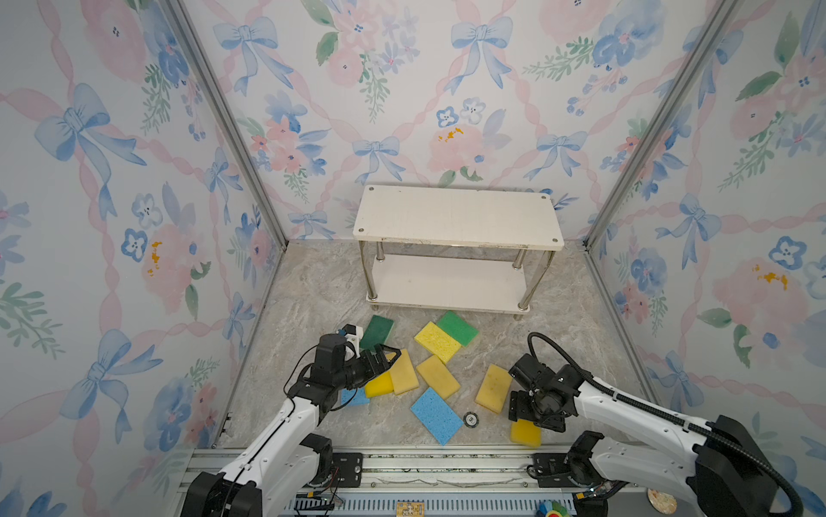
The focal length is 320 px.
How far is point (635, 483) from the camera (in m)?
0.573
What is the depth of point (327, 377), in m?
0.660
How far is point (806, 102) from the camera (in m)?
0.574
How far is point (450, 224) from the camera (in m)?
0.788
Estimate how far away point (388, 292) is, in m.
1.000
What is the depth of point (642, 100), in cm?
86.6
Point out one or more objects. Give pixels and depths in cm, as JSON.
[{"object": "large blue sponge", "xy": [438, 417], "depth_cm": 81.0}, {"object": "yellow sponge", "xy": [432, 370], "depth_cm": 90.0}, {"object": "yellow-green sponge", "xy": [439, 342], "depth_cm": 94.7}, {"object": "green sponge", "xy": [464, 334], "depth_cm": 96.5}, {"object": "white two-tier shelf", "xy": [416, 246], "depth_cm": 121.9}, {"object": "pale yellow sponge", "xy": [404, 377], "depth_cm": 88.2}]
